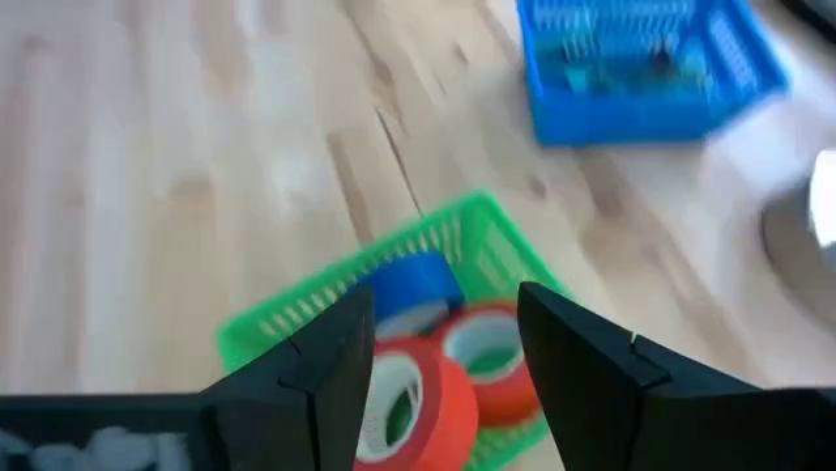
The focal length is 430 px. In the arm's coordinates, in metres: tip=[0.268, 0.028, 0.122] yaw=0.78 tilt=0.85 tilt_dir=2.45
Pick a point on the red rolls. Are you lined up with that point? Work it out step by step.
Red rolls: at (405, 393)
Where the gripper would land if lowered vertically: (461, 366)
Gap right in the picture ≈ -0.026 m
Gap up in the picture ≈ -0.008 m
Picture right, in the arm's axes = (cos(yaw), sin(yaw)) = (cos(0.78), sin(0.78)) = (0.711, 0.703)
Picture up, in the arm's axes = (-sin(yaw), cos(yaw)) = (-0.703, 0.711)
Move = gap right · picture right + gap up · picture up = -0.026 · (0.711, 0.703) + (-0.008) · (-0.703, 0.711) = (-0.013, -0.024) m
Target = tip + move = (0.268, 0.028) + (-0.013, -0.024) = (0.255, 0.004) m
Distance to move = √((-0.013)² + (-0.024)²) = 0.027 m
Lined up (within 0.02 m)? 0.027 ≥ 0.02, so no
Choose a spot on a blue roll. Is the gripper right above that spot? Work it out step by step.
Blue roll: at (412, 285)
Where the gripper would land if lowered vertically: (461, 366)
Gap right in the picture ≈ -0.022 m
Gap up in the picture ≈ 0.037 m
Picture right, in the arm's axes = (cos(yaw), sin(yaw)) = (cos(0.78), sin(0.78)) = (0.711, 0.703)
Picture up, in the arm's axes = (-sin(yaw), cos(yaw)) = (-0.703, 0.711)
Move = gap right · picture right + gap up · picture up = -0.022 · (0.711, 0.703) + 0.037 · (-0.703, 0.711) = (-0.042, 0.011) m
Target = tip + move = (0.268, 0.028) + (-0.042, 0.011) = (0.226, 0.039) m
Distance to move = √((-0.042)² + 0.011²) = 0.043 m
Lined up (within 0.02 m)? 0.043 ≥ 0.02, so no
